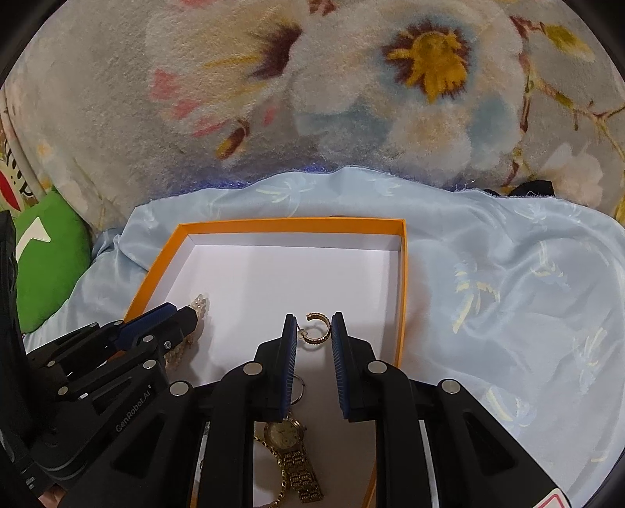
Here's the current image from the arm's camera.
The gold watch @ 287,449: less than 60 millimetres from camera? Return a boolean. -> false
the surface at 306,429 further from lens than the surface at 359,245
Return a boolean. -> false
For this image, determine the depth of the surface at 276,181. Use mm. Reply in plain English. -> Judging by eye, the surface at 276,181 is 196 millimetres from the camera.
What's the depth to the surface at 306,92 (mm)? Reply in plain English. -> From where the picture was taken, the surface at 306,92 is about 164 millimetres away.
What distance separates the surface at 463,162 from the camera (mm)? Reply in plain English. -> The depth of the surface at 463,162 is 187 millimetres.
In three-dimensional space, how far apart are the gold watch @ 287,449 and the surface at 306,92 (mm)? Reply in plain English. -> The estimated distance from the surface at 306,92 to the gold watch @ 287,449 is 249 millimetres.
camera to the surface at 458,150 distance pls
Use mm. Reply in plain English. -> Measured from the camera, the surface at 458,150 is 178 millimetres away.
